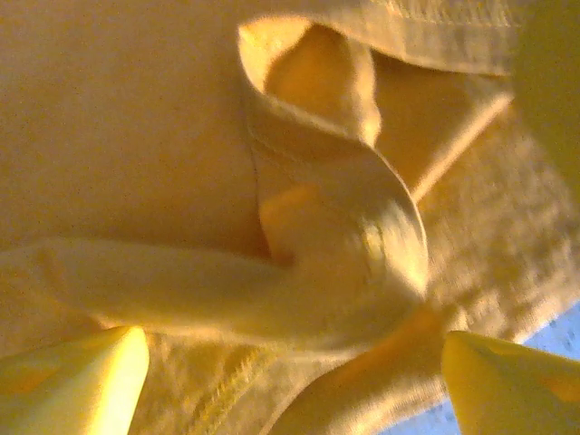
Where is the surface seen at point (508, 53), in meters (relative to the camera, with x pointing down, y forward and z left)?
(-0.056, 0.118, -0.074)

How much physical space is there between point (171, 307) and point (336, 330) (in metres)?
0.047

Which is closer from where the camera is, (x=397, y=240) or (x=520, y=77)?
(x=397, y=240)

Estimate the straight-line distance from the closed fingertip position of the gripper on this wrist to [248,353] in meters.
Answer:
0.022

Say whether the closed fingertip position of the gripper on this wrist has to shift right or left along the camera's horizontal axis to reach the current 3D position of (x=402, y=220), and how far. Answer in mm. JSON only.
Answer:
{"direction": "right", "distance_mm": 26}

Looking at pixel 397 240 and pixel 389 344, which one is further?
pixel 389 344

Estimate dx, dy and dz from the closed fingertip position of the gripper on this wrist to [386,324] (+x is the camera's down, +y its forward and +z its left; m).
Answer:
(-0.007, -0.005, -0.023)

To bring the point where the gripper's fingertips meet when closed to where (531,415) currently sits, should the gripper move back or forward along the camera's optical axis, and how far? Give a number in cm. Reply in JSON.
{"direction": "back", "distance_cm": 3.3}

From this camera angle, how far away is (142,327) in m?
0.105

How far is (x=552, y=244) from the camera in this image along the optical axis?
0.387ft

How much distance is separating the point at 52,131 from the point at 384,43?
4.16 inches

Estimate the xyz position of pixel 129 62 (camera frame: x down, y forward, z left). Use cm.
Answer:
(-5.0, 11.2, 5.2)

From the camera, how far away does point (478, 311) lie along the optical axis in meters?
0.114

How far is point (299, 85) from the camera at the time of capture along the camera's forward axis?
0.112 metres

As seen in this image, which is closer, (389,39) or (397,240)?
(397,240)

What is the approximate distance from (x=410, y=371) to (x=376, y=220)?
59mm

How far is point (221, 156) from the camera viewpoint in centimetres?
11.2

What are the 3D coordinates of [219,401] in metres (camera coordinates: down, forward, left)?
(0.056, 0.107, 0.021)

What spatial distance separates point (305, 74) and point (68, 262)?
0.302ft

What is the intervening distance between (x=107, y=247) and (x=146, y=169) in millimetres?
27

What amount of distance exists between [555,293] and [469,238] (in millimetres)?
35

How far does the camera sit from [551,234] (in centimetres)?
11.8

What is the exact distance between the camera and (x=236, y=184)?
0.368 ft

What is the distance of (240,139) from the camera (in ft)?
0.370

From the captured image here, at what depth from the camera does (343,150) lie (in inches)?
3.75
